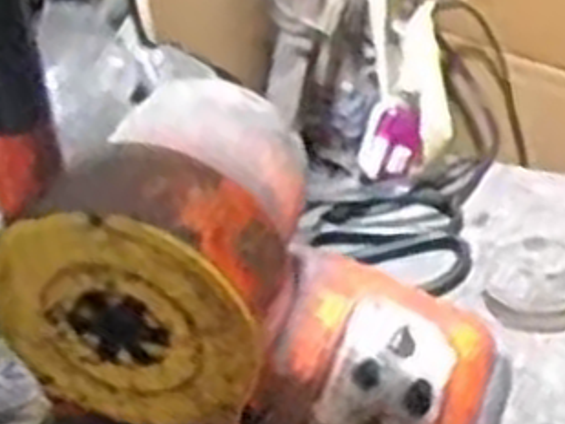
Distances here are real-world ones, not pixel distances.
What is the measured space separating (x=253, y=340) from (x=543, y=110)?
46.6 cm

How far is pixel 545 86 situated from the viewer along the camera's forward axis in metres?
1.03

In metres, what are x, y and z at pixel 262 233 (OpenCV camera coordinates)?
(-0.009, 0.010, 0.652)

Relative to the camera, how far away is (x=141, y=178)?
64.2 centimetres

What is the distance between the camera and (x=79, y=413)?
70.5 centimetres

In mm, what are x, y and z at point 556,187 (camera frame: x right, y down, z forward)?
(195, -18, 966)

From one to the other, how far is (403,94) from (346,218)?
3.77 inches

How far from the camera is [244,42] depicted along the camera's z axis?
118.6 cm

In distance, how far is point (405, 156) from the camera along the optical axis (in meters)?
0.97

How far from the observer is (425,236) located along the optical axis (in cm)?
92.5

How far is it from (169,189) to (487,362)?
0.26 meters

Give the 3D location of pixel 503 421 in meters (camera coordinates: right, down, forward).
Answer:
(0.130, 0.123, 0.797)

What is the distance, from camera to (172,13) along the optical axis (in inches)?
43.75

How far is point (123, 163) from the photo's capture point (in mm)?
659

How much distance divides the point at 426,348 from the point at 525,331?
0.12m

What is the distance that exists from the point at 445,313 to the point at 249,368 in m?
0.18

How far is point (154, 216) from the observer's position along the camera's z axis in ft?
2.05

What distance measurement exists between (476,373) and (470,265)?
0.14 m
